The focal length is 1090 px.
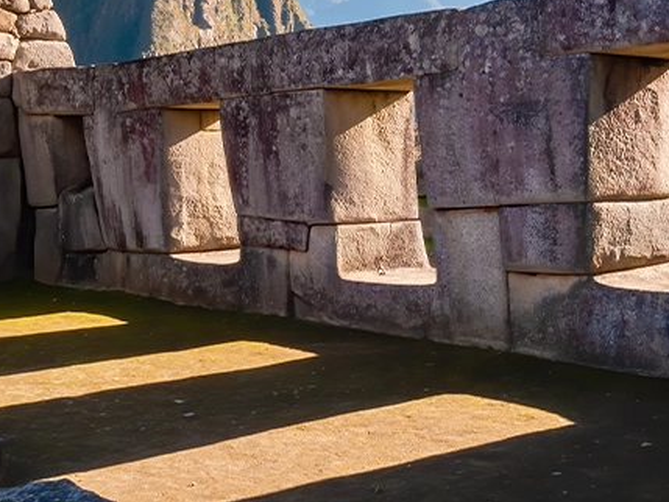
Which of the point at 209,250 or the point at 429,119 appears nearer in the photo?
the point at 429,119

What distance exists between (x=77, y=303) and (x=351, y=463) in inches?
192

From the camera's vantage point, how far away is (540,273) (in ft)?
18.6

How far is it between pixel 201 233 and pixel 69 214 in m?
1.50

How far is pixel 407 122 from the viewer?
737 centimetres

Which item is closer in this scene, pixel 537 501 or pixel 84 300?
pixel 537 501

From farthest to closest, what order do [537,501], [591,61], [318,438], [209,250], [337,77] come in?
1. [209,250]
2. [337,77]
3. [591,61]
4. [318,438]
5. [537,501]

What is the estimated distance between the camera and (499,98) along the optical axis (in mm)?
5758

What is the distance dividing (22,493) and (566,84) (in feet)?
11.1

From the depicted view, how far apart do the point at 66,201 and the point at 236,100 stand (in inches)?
99.5

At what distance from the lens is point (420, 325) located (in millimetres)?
6383

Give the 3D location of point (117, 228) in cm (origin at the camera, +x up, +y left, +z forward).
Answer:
(19, 175, 884)

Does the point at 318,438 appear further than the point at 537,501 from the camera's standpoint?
Yes

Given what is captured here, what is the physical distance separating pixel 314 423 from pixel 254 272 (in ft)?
9.92

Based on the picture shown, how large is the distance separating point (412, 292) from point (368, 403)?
60.3 inches

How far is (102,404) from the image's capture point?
523cm

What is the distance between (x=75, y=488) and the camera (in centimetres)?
323

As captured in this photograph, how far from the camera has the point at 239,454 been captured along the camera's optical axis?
427 cm

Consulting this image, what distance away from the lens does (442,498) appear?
361 centimetres

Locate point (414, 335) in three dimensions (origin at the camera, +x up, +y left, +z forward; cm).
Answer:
(-50, -47, 641)

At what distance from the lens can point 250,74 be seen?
287 inches

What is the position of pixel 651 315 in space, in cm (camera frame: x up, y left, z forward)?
(-31, -150, 512)

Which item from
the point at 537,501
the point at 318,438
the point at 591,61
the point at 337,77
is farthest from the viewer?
the point at 337,77
